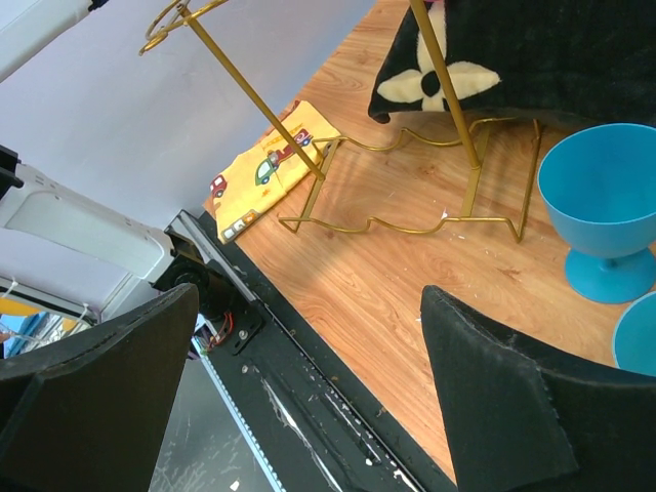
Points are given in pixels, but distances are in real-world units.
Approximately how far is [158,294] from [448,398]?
745mm

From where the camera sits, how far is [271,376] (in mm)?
540

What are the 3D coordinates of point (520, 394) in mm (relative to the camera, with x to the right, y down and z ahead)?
(37, 29, 75)

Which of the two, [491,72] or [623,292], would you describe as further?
[491,72]

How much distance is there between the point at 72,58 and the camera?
25.25 inches

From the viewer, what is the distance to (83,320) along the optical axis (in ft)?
2.705

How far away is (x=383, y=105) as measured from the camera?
0.528 meters

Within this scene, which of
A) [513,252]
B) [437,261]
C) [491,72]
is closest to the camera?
[491,72]

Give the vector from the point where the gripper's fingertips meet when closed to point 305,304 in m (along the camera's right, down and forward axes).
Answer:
(-0.021, 0.068, 0.418)

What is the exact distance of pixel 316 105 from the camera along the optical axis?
31.21 inches

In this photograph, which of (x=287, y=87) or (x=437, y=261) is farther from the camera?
(x=287, y=87)

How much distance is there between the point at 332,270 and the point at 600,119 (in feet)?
1.163

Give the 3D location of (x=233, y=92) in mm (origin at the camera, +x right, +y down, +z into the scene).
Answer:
(-188, -309, 815)

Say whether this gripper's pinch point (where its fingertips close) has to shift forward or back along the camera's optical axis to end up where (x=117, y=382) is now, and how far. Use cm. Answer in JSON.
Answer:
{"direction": "back", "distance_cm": 5.7}

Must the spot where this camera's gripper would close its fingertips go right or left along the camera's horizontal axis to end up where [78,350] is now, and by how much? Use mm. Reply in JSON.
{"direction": "left", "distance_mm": 46}

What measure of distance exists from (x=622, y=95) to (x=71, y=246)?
1.850ft

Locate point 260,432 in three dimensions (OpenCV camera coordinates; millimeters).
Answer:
(-82, 241, 506)

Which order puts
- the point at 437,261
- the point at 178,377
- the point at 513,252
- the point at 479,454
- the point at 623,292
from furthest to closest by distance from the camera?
the point at 437,261
the point at 513,252
the point at 623,292
the point at 178,377
the point at 479,454

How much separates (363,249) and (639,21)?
0.364 m

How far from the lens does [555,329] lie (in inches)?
15.28

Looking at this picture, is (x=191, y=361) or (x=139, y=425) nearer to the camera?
(x=139, y=425)

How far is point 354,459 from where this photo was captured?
43.1 cm

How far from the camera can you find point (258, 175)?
0.757m

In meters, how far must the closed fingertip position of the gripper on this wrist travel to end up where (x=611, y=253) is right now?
0.259

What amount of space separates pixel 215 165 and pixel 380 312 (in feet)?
1.785

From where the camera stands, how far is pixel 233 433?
20.73 inches

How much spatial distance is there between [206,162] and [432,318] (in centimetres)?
79.9
